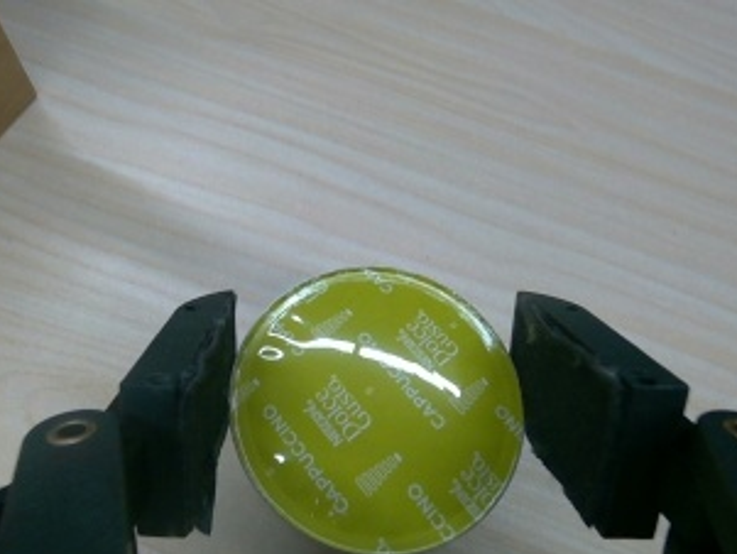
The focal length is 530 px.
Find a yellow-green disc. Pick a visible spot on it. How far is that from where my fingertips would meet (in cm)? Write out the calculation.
Where the fingertips would meet: at (369, 334), depth: about 11.2 cm
Yellow-green disc: at (375, 405), depth: about 8.6 cm
Forward = object depth - fingertip depth = 8.6 - 11.2 = -2.6 cm
Right of the fingertips: about -0.1 cm
Down from the fingertips: about 1.0 cm
Straight-line distance = sqrt(forward^2 + right^2 + down^2) = sqrt((-2.6)^2 + (-0.1)^2 + 1.0^2) = 2.8 cm
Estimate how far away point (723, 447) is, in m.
0.06
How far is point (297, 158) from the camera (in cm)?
18.9
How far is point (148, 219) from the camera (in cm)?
17.3
